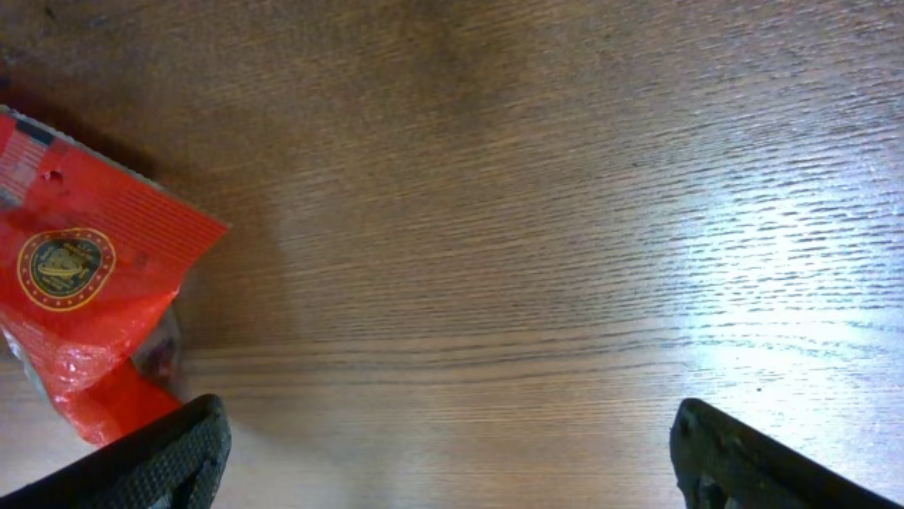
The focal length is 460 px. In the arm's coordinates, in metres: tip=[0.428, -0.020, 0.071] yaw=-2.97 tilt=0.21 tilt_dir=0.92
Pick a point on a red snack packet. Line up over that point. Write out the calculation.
Red snack packet: at (105, 241)
Where the gripper would land: (484, 232)
Offset right in the image: about -0.126 m
Offset up in the image: about 0.000 m
Image right, in the arm's axes = (cos(yaw), sin(yaw)) = (cos(-2.97), sin(-2.97)) = (-0.985, -0.171)
Image up, in the arm's axes = (-sin(yaw), cos(yaw)) = (0.171, -0.985)
Move = offset right * image right + offset up * image up = -0.126 * (-0.985, -0.171) + 0.000 * (0.171, -0.985) = (0.124, 0.022) m
Goal = tip + move = (0.428, -0.020) + (0.124, 0.022) = (0.552, 0.002) m
Length of the move = sqrt(0.124^2 + 0.022^2) = 0.126 m
Lined up before the move (within 0.02 m)? 0.126 >= 0.02, so no
